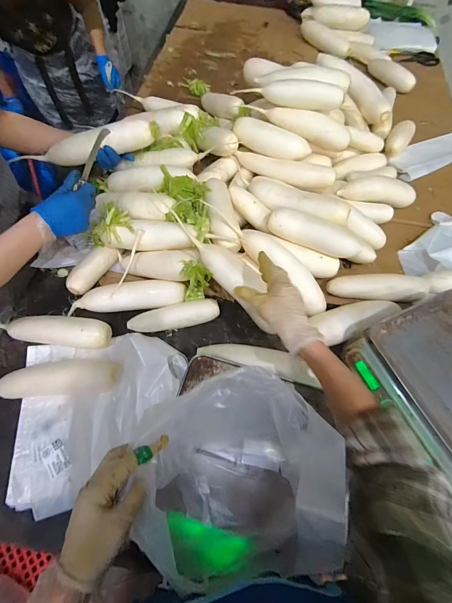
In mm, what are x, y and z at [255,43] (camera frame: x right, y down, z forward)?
(117, -1015, 1115)

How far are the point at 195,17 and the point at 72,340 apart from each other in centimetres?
141.9

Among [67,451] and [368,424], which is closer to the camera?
[368,424]

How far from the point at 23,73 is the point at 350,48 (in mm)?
1291

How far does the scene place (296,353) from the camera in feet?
1.40

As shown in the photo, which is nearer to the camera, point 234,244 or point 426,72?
point 234,244

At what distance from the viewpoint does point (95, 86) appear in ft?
4.17

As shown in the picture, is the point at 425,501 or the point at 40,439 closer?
the point at 425,501

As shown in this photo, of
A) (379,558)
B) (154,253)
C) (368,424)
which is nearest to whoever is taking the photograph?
(379,558)

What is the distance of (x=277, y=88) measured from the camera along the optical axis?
689 millimetres

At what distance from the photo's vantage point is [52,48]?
1072 mm

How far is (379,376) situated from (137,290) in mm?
523

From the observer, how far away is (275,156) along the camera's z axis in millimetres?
778

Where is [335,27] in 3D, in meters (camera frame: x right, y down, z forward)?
(0.425, -1.059, 1.096)

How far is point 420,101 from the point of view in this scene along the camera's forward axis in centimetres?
106.6

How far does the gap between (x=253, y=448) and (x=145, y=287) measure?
39.1 cm

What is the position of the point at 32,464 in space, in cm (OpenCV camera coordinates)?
(-33.7, 28.4, 49.2)

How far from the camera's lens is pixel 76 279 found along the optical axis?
625mm

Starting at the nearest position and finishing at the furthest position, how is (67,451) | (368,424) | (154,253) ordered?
(368,424)
(67,451)
(154,253)

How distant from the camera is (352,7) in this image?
1.06 metres

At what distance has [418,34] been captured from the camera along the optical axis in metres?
1.18

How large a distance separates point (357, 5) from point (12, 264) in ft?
4.80

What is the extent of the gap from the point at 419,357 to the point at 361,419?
10.13 inches
